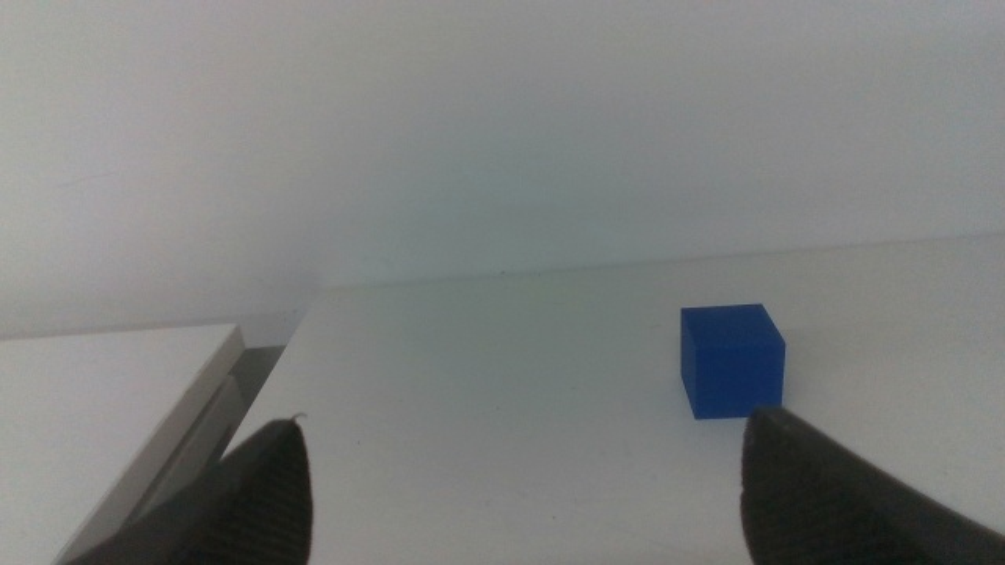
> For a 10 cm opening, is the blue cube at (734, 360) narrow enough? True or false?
True.
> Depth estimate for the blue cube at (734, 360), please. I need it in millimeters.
Approx. 398 mm.
